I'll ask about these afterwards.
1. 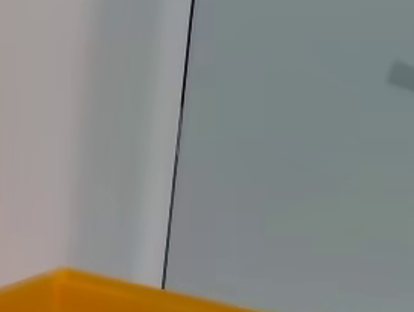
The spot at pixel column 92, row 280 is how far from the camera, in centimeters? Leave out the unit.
55.9
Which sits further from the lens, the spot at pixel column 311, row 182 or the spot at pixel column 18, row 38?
spot at pixel column 311, row 182
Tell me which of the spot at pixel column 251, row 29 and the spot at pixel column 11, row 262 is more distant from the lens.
spot at pixel column 251, row 29
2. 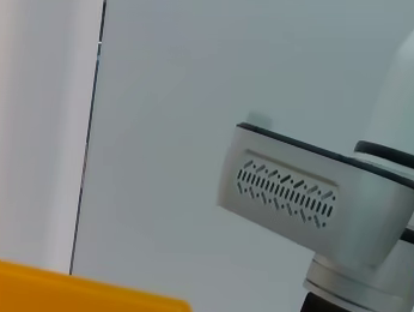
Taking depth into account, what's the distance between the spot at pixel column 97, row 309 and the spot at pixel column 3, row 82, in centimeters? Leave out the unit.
26.8
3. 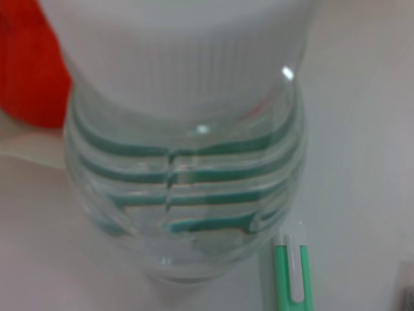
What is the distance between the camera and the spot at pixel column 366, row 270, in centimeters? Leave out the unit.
20.0
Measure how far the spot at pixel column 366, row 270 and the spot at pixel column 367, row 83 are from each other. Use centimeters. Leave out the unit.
10.3
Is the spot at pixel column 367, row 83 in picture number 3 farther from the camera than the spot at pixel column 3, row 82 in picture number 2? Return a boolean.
False
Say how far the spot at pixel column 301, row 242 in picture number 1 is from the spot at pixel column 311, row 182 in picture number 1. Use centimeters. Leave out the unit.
5.4
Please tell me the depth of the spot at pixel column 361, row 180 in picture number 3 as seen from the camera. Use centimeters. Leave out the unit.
21.4
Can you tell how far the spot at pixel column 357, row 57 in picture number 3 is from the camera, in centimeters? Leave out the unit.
23.9
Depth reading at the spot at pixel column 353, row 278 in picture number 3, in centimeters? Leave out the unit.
19.8
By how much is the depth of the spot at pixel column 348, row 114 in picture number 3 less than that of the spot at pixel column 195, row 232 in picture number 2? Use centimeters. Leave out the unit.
57.5
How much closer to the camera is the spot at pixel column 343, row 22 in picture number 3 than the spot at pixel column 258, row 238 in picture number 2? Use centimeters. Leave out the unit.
53.8
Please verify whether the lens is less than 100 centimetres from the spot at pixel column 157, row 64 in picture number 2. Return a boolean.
True
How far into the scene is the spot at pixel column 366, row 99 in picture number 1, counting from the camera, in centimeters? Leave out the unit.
78.1
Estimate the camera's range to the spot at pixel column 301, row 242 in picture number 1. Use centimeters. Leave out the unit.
80.7
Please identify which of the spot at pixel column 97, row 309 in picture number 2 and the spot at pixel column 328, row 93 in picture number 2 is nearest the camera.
spot at pixel column 97, row 309 in picture number 2
